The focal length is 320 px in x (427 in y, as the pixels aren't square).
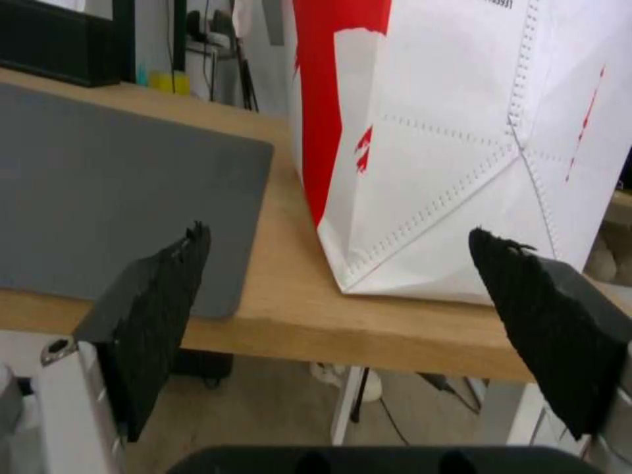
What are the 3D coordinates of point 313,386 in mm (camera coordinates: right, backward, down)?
(-9, -1285, 452)

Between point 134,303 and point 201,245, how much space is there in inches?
1.55

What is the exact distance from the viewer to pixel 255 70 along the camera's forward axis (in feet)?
8.562

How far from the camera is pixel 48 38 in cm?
56.8

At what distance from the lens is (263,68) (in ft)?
8.559

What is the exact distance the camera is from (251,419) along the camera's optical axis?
1.108m

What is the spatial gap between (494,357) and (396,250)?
3.52 inches

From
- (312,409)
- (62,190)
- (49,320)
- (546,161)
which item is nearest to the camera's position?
(49,320)

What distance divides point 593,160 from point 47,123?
542 mm

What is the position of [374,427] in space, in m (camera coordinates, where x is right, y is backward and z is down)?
(0.217, -1.176, 0.529)

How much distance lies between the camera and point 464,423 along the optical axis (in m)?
1.300

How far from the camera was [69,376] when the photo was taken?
6.5cm

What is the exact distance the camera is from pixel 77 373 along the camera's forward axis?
6.6 cm

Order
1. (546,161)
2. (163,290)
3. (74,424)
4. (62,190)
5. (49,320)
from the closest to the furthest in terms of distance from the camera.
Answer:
(74,424), (163,290), (49,320), (546,161), (62,190)

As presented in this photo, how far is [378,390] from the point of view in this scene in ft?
4.156

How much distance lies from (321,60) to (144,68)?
0.954 m

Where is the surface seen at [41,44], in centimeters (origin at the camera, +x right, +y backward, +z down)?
(-49.0, -56.9, -25.6)

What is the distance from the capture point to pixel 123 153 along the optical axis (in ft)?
1.195

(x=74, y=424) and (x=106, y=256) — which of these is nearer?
(x=74, y=424)

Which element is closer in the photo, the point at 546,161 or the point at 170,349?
the point at 170,349

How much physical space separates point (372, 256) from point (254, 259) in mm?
91

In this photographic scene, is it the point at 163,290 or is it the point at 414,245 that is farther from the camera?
the point at 414,245

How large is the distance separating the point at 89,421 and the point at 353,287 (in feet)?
0.590
